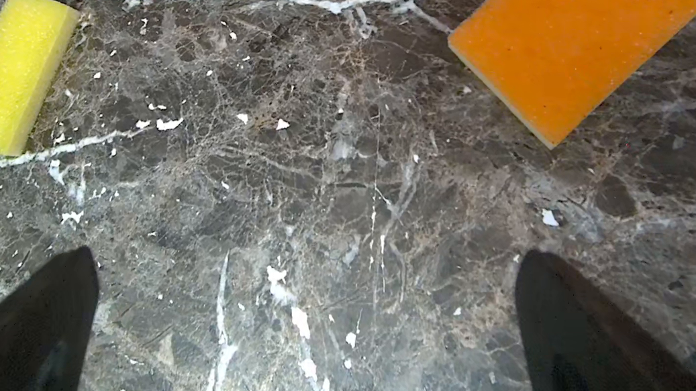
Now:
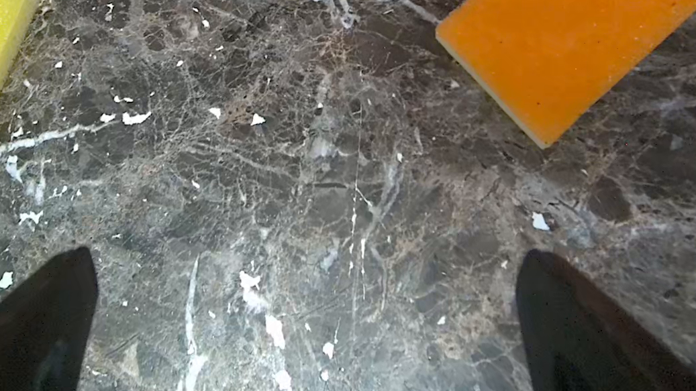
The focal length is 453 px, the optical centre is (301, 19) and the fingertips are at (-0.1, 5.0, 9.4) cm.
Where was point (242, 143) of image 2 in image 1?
[268, 147]
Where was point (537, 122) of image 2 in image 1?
[545, 124]
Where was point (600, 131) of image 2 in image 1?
[606, 132]
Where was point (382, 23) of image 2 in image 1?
[398, 34]
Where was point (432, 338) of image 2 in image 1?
[449, 328]
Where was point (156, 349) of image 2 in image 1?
[190, 339]
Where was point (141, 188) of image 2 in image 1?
[175, 189]
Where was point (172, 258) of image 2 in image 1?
[204, 254]
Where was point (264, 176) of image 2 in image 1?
[289, 177]
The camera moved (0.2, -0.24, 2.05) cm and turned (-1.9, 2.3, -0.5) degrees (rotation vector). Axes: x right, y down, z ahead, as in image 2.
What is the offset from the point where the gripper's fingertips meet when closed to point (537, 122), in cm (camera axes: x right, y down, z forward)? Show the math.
Match in image 1: (545, 124)
Lens distortion: small
With the camera's turn undone = (545, 124) rotated by (1.9, -2.3, 0.5) degrees = (520, 108)
Parallax in x = 520 − 537 = -17 px
Pixels from centre = 520 − 301 = 219 px
Depth = (focal length × move right − pixels from centre × move ahead) ÷ parallax = (453 × 0.2 − 219 × 2.05) ÷ (-17) = (90.6 − 448.95) ÷ (-17) = -358.35 ÷ (-17) = 21.1 cm
Right of the camera ≈ 11.0 cm
Down from the camera ≈ 4.5 cm
Offset = (right, down, depth) − fingertips = (11.0, 4.5, 21.1) − (-0.1, 5.0, 9.4) = (11.1, -0.5, 11.7) cm
Would closing now pinch that exact spot? no
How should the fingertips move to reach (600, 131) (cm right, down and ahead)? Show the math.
Match in image 1: (606, 132)
Lens distortion: small
With the camera's turn undone = (606, 132) rotated by (1.9, -2.3, 0.5) degrees = (577, 116)
Parallax in x = 577 − 600 = -23 px
Pixels from centre = 577 − 301 = 276 px
Depth = (focal length × move right − pixels from centre × move ahead) ÷ parallax = (453 × 0.2 − 276 × 2.05) ÷ (-23) = (90.6 − 565.8) ÷ (-23) = -475.2 ÷ (-23) = 20.7 cm
Right of the camera ≈ 13.7 cm
Down from the camera ≈ 4.8 cm
Offset = (right, down, depth) − fingertips = (13.7, 4.8, 20.7) − (-0.1, 5.0, 9.4) = (13.8, -0.2, 11.3) cm
Would closing now pinch that exact spot? no
